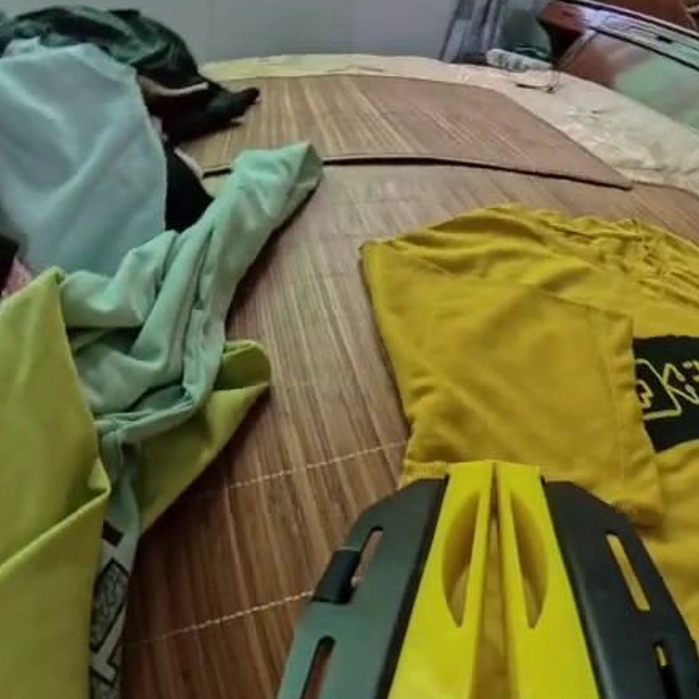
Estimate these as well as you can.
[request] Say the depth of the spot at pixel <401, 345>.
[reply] 10.7 in
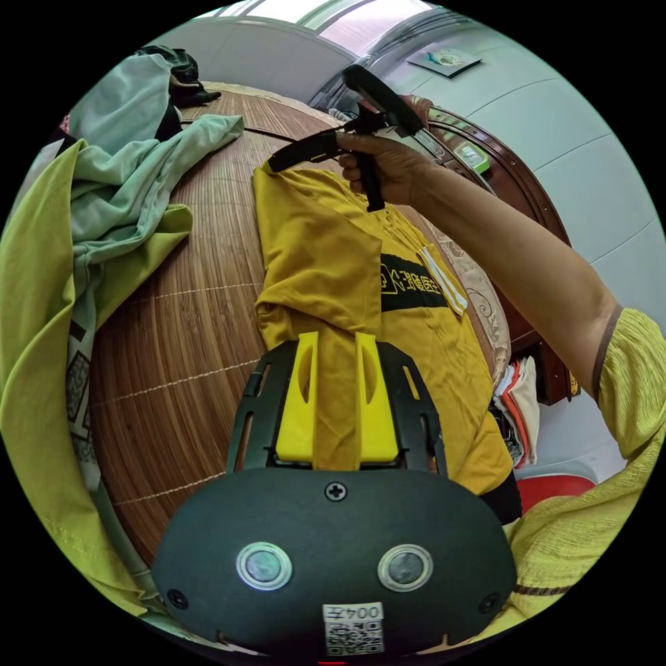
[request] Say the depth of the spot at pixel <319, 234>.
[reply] 8.4 in
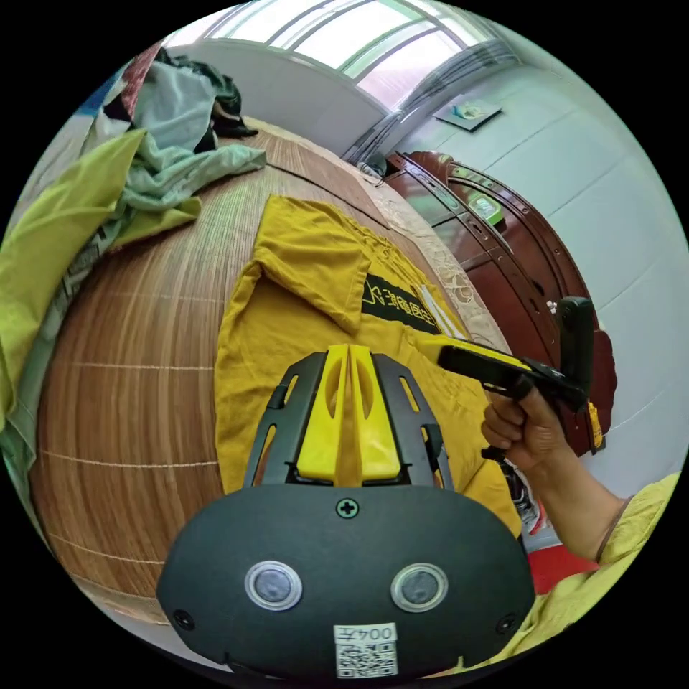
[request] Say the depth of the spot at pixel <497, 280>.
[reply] 27.1 in
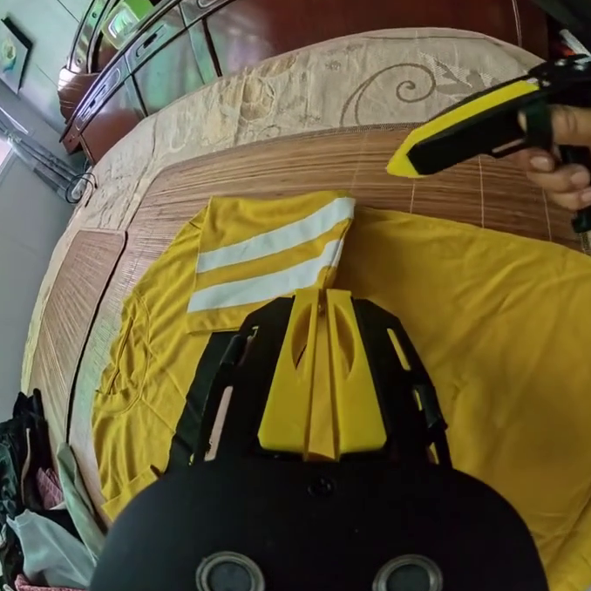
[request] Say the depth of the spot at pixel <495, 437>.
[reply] 4.5 in
